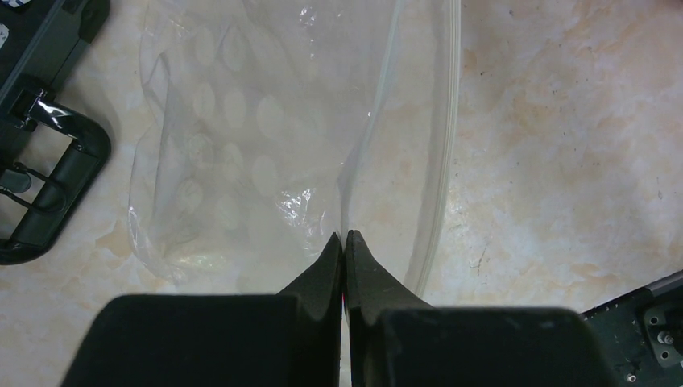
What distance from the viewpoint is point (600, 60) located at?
0.325 metres

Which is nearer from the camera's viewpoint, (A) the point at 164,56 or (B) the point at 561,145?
(A) the point at 164,56

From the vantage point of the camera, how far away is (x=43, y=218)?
274 mm

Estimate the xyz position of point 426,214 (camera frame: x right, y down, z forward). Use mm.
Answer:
(74, 19, 327)

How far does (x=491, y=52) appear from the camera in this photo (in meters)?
0.315

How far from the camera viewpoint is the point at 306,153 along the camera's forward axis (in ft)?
0.999

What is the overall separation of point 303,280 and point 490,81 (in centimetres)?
29.7

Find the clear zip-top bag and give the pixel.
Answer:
(242, 145)

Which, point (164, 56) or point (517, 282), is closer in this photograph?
point (164, 56)

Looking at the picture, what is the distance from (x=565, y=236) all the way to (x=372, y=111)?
0.746ft

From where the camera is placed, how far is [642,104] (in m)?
0.334

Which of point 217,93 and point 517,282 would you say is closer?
point 217,93

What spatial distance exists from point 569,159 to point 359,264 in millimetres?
317

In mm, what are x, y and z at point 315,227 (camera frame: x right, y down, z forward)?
(-29, 31, 314)

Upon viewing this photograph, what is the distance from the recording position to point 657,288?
14.04 inches

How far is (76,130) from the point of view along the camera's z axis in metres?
0.264

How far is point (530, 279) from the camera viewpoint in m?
0.343

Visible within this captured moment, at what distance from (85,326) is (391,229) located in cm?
29.0
